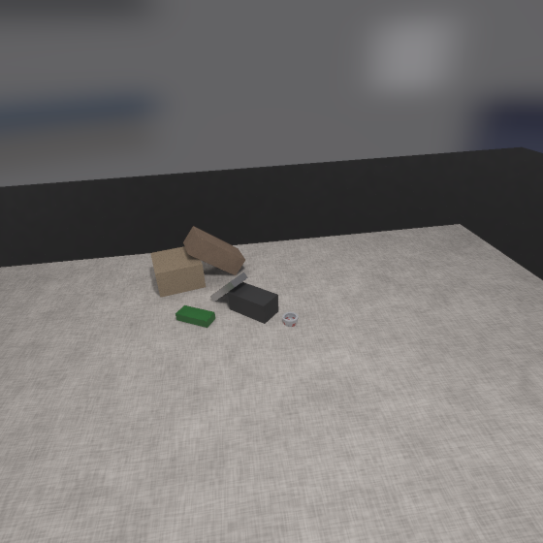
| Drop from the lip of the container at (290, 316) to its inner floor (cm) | 1.1 |
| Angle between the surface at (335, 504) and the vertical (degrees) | 90 |
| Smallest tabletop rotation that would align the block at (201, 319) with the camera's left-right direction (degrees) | 23 |
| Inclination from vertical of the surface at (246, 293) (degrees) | 89 |
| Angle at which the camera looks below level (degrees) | 30 |
